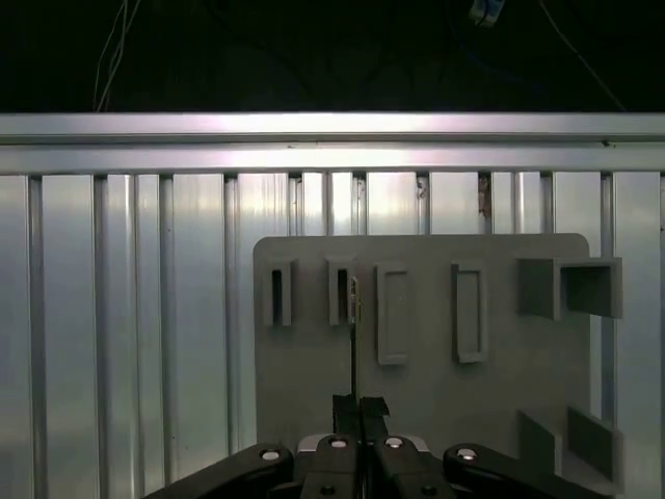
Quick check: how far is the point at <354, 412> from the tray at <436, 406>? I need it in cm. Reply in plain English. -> distance from the point at <354, 412> to the tray at <436, 406> is roughly 12.3 centimetres
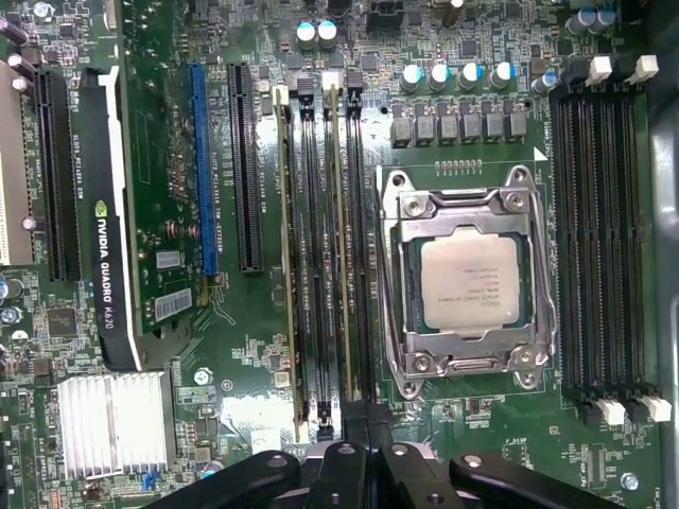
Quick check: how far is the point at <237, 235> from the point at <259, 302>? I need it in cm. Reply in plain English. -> distance from the point at <237, 235> to the point at <259, 302> is roughly 3.1 centimetres
